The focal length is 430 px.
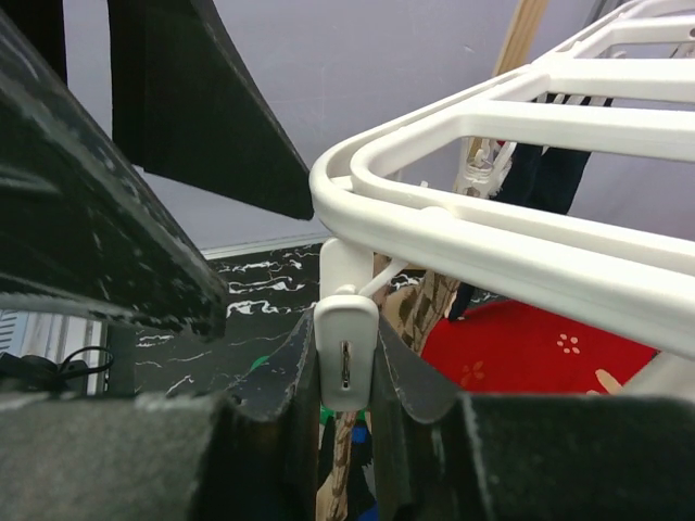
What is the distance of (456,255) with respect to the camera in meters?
0.096

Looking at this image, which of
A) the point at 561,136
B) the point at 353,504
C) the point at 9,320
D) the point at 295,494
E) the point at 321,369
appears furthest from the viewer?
the point at 9,320

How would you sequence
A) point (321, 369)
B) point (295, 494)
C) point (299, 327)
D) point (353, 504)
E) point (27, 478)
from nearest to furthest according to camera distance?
point (27, 478), point (295, 494), point (321, 369), point (299, 327), point (353, 504)

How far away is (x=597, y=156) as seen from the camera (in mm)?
647

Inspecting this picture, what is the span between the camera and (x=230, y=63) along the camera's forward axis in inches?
4.99

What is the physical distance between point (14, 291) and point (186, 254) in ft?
0.113

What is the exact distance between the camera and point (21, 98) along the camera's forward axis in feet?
0.202

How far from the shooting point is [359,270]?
0.113m

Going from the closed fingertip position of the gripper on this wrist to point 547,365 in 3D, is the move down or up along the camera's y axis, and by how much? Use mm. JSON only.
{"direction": "down", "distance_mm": 76}

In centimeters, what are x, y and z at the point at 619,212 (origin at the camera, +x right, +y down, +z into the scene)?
(39.9, -7.9, 62.7)

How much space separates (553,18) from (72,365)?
75.6 cm

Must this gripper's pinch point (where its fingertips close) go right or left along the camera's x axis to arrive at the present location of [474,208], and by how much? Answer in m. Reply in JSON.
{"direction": "right", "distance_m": 0.030}

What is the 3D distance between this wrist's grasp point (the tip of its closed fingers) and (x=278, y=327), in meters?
0.444

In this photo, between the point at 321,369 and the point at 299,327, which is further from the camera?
the point at 299,327

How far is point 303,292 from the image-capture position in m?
0.620

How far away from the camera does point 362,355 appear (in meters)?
0.112

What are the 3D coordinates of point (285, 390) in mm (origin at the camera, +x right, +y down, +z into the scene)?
(-13, 23, 80)

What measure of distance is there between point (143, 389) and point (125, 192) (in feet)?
1.672

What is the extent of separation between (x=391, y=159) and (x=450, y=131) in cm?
3.9

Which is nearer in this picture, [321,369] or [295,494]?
[295,494]

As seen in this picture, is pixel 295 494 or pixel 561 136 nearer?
pixel 295 494

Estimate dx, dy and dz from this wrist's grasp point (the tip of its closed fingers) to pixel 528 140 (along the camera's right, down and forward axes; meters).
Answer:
(0.068, -0.066, 0.009)

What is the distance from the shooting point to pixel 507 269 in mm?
91

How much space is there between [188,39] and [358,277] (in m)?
0.087

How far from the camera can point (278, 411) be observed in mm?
63

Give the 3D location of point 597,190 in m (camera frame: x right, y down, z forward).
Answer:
(0.384, -0.117, 0.658)

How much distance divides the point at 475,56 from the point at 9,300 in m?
0.621
